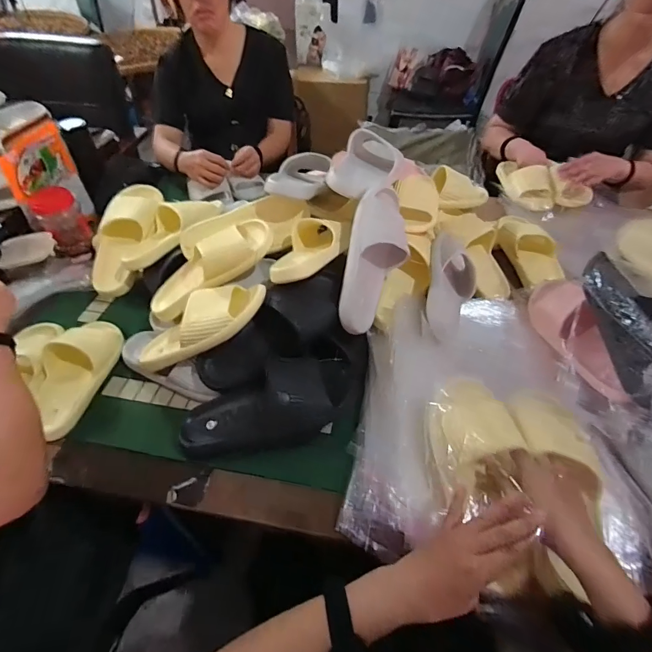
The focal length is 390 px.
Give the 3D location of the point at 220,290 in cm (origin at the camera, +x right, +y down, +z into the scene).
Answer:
(-17.0, -5.7, 62.2)

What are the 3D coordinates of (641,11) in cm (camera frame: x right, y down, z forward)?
(66.3, -66.1, 81.3)

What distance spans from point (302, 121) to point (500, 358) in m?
1.080

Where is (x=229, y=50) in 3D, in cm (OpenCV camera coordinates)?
(-27.7, -79.4, 111.5)

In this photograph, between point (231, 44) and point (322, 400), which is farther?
point (231, 44)

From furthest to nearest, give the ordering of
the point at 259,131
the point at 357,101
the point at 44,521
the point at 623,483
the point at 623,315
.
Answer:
the point at 357,101 > the point at 259,131 > the point at 44,521 > the point at 623,315 > the point at 623,483

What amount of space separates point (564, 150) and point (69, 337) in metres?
1.209

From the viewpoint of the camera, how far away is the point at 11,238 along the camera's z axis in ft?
2.770

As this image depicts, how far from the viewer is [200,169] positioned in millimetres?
979

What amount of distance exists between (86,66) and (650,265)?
1689 millimetres

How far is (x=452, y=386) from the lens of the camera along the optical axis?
1.716 feet

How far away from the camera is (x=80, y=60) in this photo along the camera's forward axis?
1.300 m

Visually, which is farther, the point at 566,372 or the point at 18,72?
the point at 18,72

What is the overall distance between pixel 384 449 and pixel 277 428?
0.532ft

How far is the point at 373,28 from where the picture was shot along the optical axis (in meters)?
1.892

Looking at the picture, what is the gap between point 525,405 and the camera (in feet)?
1.757

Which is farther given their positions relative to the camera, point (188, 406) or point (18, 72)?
point (18, 72)

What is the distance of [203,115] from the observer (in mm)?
1190

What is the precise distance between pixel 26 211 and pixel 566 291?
1089 millimetres

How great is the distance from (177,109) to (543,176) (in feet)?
3.468

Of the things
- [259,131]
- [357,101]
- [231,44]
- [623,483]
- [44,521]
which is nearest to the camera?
[623,483]

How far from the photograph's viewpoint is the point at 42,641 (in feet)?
1.858

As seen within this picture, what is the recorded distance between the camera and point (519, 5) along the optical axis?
1566mm
